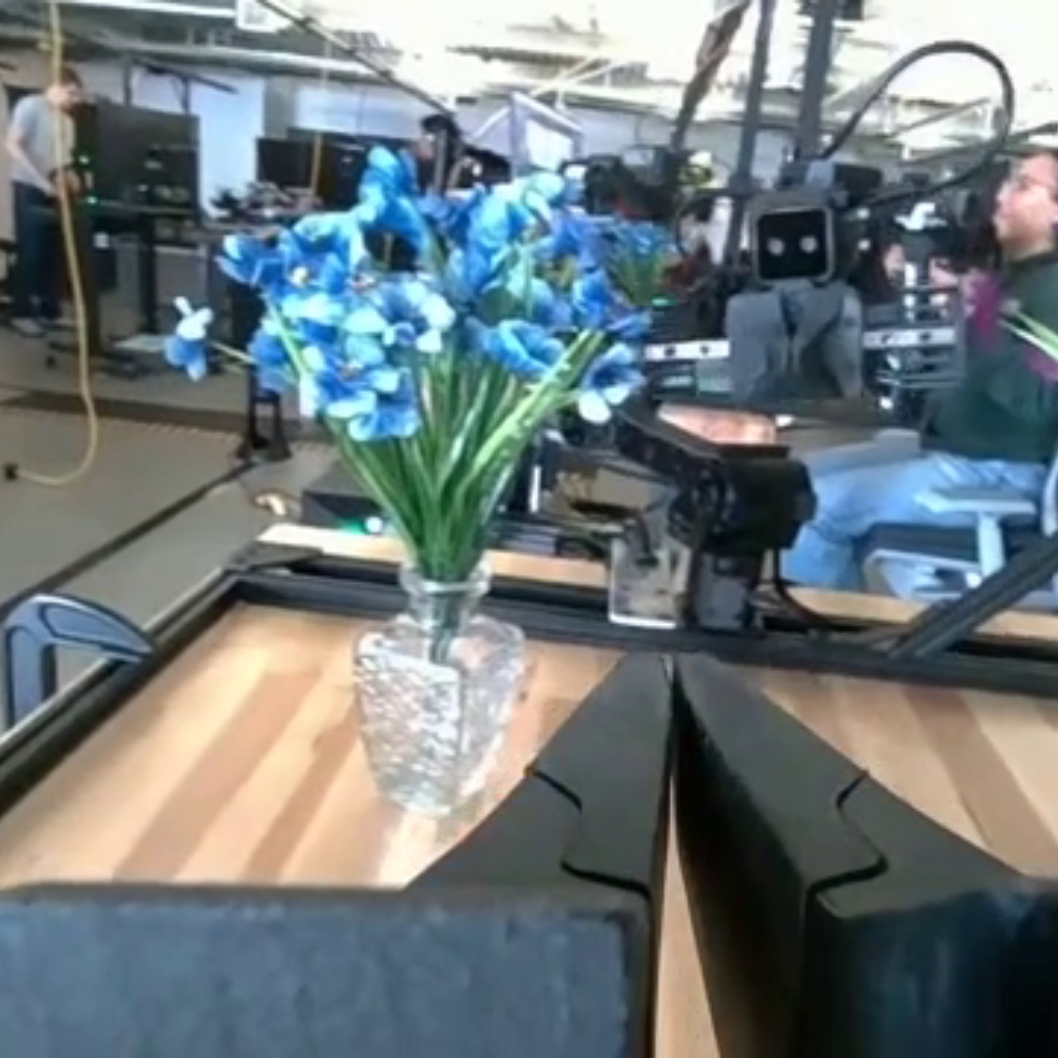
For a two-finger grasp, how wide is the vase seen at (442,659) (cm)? ~8 centimeters
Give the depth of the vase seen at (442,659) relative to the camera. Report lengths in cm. ~46 centimeters
